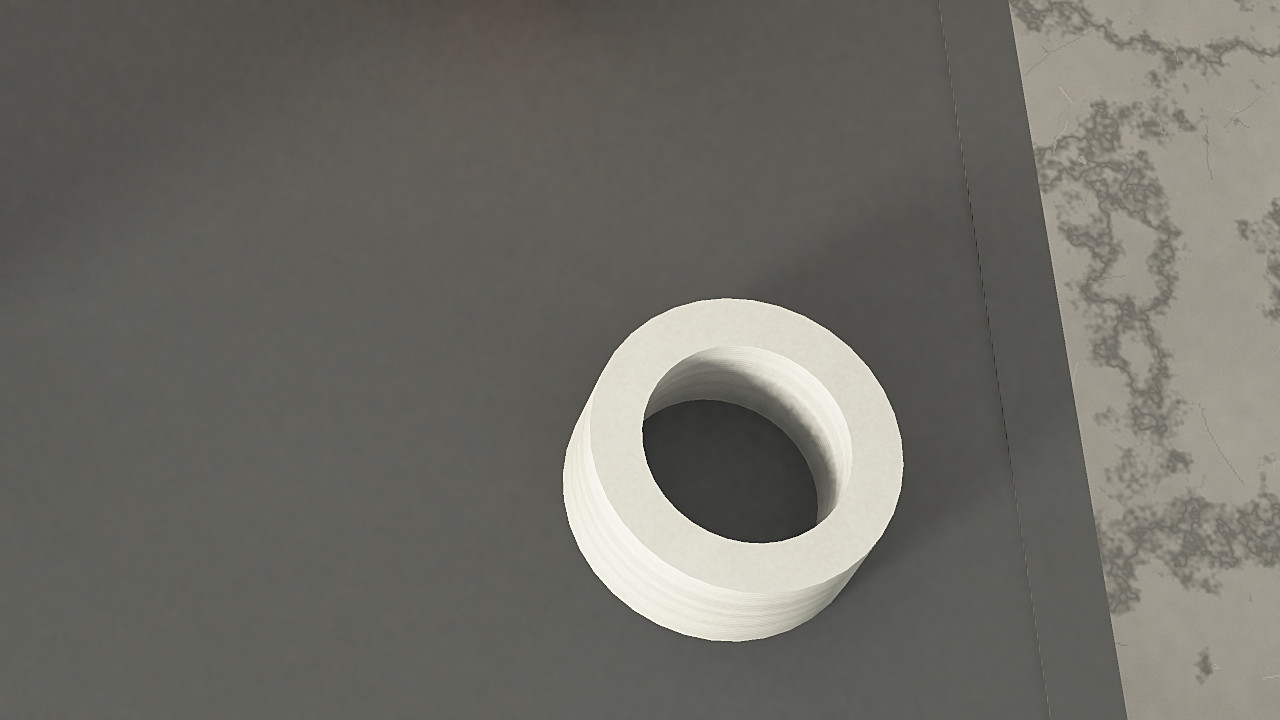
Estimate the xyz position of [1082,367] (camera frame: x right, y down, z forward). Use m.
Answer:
(0.132, 0.002, 1.041)

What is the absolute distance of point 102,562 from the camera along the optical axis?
502mm

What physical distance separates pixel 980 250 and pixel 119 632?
0.153m

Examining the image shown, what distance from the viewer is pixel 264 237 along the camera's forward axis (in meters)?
0.531

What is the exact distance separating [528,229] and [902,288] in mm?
61

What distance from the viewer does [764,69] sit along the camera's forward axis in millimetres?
565

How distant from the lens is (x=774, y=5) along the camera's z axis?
0.571m

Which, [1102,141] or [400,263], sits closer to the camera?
[400,263]

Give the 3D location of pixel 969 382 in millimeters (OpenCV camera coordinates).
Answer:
(52, 4, 548)

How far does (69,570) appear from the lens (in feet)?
1.640

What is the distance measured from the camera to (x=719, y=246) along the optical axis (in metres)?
0.548

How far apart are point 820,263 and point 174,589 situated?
0.118 metres

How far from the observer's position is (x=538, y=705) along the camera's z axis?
50.7cm

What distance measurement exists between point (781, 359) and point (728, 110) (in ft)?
0.184

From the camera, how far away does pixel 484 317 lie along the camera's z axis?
0.533 meters

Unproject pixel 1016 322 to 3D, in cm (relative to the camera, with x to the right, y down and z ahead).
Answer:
(6.0, -0.6, 55.4)

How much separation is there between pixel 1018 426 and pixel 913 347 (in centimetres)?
2.1

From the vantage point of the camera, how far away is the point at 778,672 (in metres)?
0.518

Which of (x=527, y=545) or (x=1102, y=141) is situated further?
(x=1102, y=141)

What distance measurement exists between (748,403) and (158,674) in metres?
0.101

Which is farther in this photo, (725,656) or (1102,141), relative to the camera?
(1102,141)
